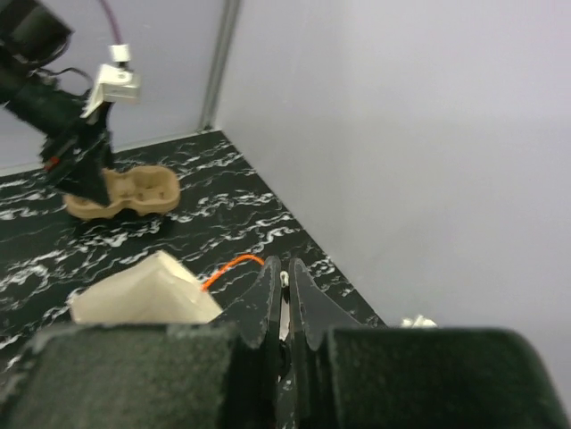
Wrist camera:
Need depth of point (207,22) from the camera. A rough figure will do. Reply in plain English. The camera is 81 centimetres from point (207,22).
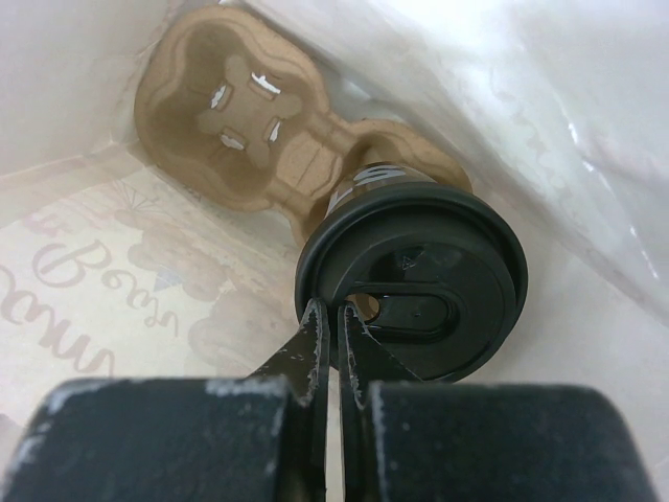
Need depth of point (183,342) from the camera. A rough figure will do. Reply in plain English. The camera is 16 centimetres from point (183,342).
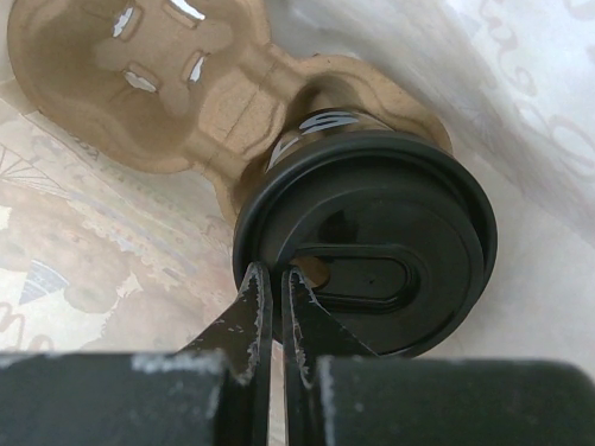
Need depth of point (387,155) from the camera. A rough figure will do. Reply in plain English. The camera is 14 centimetres from point (387,155).
